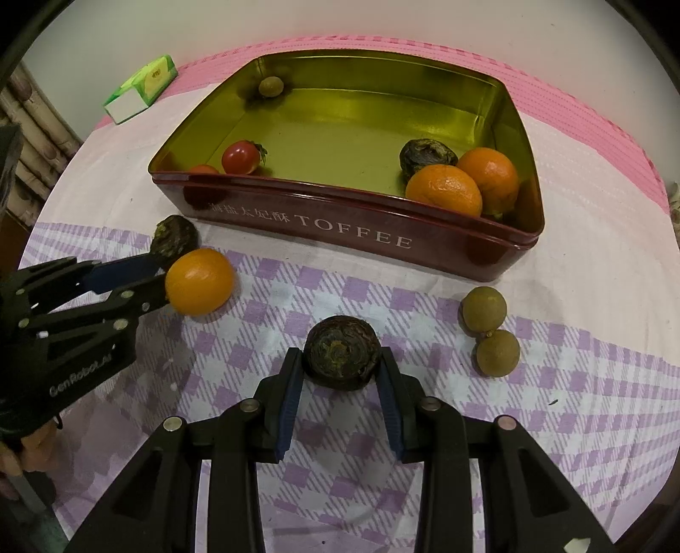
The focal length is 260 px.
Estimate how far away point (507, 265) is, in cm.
11.4
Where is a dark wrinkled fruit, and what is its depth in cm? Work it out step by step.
Pixel: (343, 346)
Edges: (305, 342), (377, 363)
Apparent size = √((377 - 305)² + (363 - 342)²) = 75 px
Actual size ≈ 3.3 cm
Depth = focal length × actual size / apparent size = 260 × 3.3 / 75 = 11.4 cm
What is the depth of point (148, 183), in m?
0.194
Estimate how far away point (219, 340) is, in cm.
13.9
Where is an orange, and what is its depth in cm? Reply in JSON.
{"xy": [199, 281], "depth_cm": 12.1}
